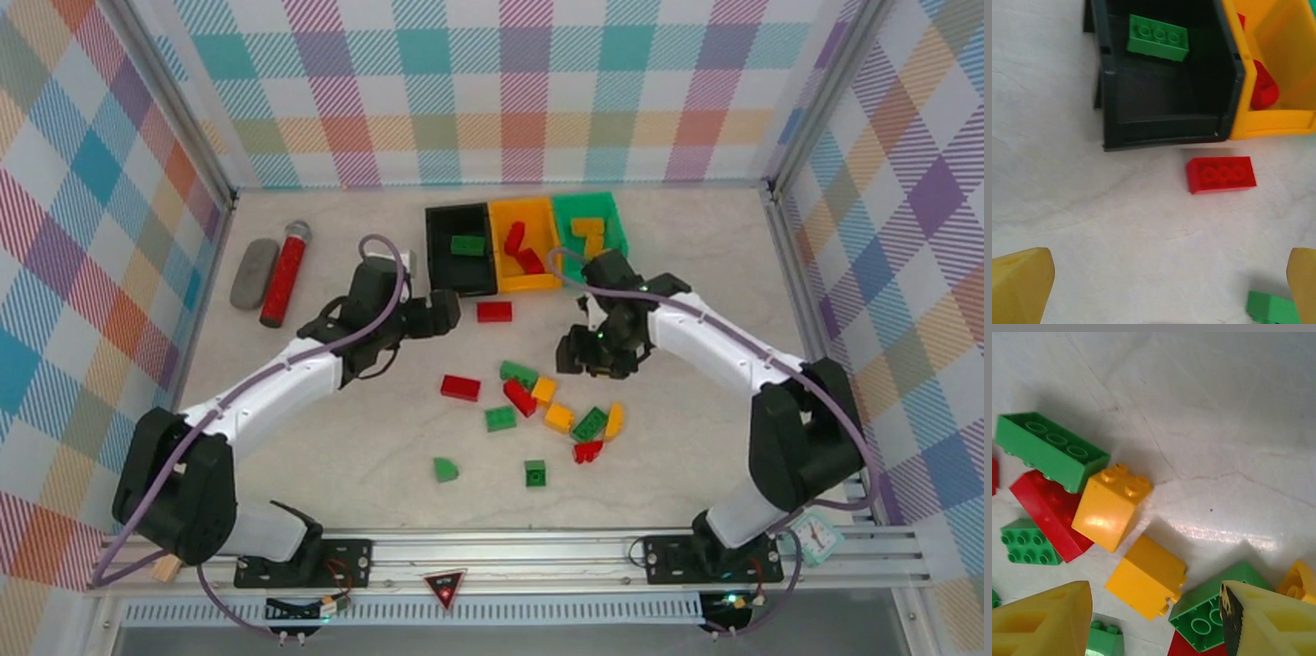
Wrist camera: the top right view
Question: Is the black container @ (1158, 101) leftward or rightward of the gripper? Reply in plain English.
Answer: For alignment with the black container @ (1158, 101), the direction of travel is left.

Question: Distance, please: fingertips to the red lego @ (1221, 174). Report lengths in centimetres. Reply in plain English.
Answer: The straight-line distance between the gripper tips and the red lego @ (1221, 174) is 17.0 centimetres.

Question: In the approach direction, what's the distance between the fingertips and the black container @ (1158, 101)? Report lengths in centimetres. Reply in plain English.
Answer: Looking down the gripper's axis, the fingertips are behind the black container @ (1158, 101) by 21.2 centimetres.

